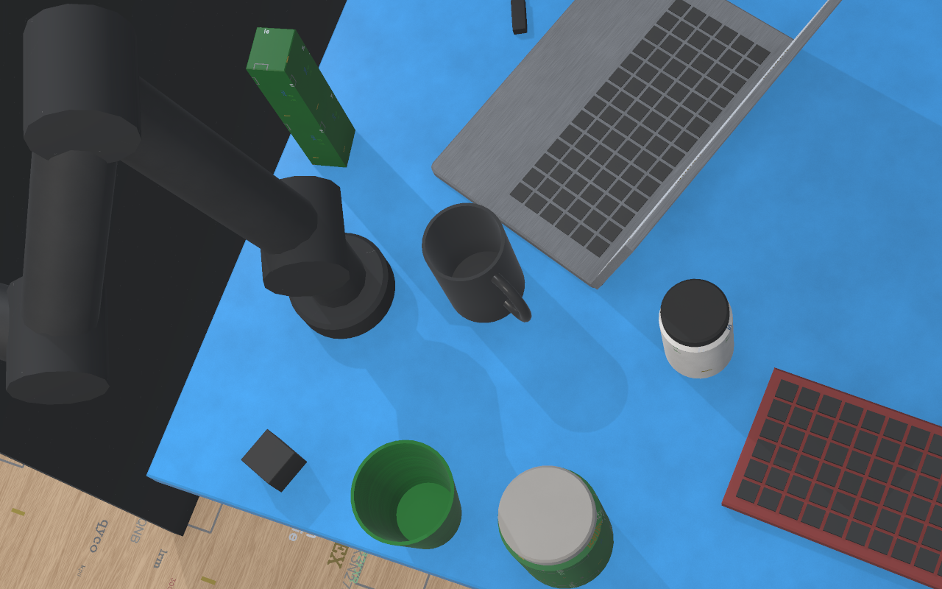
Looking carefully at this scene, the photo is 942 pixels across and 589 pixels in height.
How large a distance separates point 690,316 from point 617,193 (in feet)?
0.632

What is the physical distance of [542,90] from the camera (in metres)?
1.307

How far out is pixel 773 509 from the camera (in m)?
1.116

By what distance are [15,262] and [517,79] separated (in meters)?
0.626

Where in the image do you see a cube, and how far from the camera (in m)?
[274, 461], 1.198 m

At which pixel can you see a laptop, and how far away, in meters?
(614, 121), 1.278 meters

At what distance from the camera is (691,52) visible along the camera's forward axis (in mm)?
1288

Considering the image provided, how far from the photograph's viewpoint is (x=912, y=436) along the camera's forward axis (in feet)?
3.655

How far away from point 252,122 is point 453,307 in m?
0.812

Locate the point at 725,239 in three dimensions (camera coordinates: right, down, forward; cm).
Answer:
(23.6, -5.1, 122.7)

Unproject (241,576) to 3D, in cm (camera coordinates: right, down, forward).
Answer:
(-35.3, 43.5, 203.9)

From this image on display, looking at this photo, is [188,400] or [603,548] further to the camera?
[188,400]

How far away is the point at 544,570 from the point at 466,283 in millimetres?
257

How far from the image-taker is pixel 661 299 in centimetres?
121.9

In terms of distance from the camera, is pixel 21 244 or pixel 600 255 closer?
pixel 600 255

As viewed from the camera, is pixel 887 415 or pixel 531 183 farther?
pixel 531 183

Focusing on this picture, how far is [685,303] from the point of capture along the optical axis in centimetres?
110.6

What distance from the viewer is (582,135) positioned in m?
1.280

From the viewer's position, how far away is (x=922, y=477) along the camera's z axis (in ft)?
3.611
